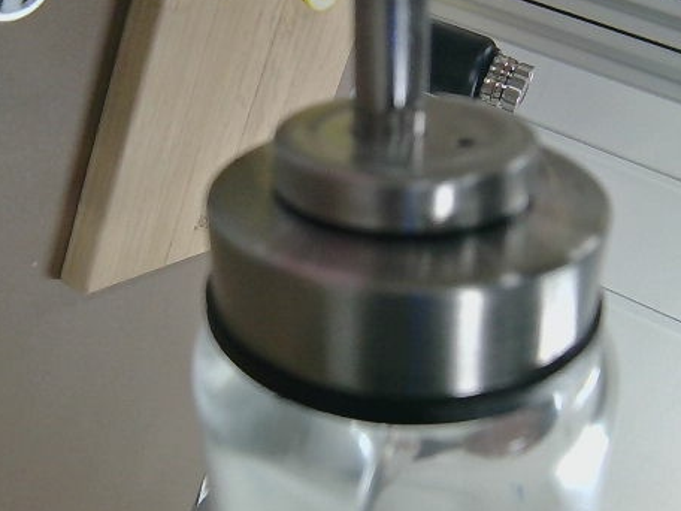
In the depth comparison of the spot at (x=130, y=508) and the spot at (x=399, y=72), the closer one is the spot at (x=399, y=72).
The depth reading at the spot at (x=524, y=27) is 49.3 centimeters.
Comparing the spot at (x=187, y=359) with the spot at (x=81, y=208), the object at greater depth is the spot at (x=187, y=359).
